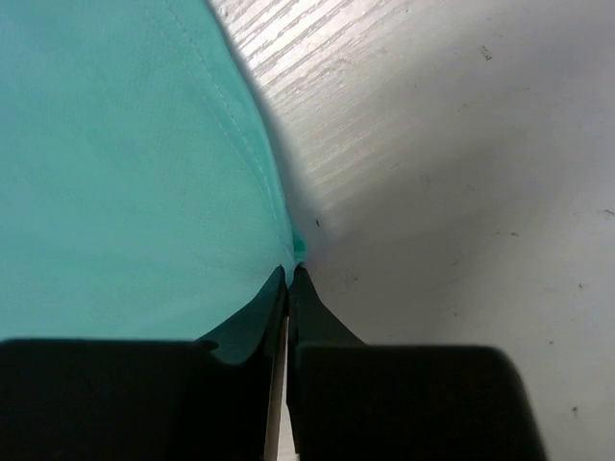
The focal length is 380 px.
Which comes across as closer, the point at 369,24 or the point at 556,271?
the point at 369,24

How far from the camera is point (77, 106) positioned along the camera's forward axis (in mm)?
134

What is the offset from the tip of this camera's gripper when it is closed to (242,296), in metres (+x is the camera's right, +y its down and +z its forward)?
(-0.021, 0.009, 0.008)

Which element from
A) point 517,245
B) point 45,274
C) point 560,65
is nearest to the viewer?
point 560,65

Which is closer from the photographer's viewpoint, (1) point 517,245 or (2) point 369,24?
(2) point 369,24

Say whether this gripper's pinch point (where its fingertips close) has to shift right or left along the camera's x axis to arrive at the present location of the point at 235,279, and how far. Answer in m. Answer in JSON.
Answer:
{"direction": "left", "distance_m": 0.023}

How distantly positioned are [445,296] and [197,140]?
0.108 metres

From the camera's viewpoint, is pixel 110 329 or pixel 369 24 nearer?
pixel 369 24

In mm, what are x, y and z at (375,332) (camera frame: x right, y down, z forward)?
(28, 40, 155)

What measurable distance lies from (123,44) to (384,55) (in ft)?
0.280

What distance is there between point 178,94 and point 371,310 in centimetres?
10.7

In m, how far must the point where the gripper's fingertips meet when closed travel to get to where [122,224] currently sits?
0.072

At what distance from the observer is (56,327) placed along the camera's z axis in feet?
0.599

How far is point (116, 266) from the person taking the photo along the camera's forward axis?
0.529 feet

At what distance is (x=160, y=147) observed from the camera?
136 millimetres

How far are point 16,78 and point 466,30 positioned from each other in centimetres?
15.2

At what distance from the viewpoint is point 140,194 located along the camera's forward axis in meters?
0.145

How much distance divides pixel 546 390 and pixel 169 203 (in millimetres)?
170

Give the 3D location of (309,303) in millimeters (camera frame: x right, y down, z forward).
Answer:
(1, 19, 104)

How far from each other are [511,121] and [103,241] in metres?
0.159

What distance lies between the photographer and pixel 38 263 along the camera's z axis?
0.167m

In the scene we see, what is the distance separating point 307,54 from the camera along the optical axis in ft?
0.381

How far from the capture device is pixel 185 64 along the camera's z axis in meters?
0.123

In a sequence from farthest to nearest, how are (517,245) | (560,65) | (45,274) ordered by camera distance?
(45,274), (517,245), (560,65)

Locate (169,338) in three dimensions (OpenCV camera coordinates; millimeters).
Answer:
(-64, 48, 174)

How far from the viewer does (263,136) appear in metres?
0.127

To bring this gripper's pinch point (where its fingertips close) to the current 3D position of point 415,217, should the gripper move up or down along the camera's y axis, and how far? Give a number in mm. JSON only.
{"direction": "up", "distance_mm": 23}
